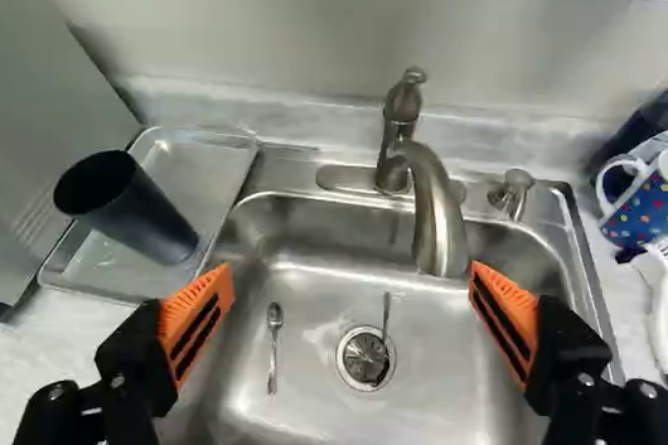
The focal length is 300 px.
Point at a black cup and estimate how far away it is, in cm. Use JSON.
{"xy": [105, 189], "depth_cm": 37.5}
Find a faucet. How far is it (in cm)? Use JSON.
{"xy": [439, 245], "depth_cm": 26.4}
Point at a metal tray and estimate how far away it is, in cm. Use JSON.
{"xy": [201, 167], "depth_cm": 56.1}
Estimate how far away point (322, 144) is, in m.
0.579
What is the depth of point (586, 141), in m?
0.482
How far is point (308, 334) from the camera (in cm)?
59.7
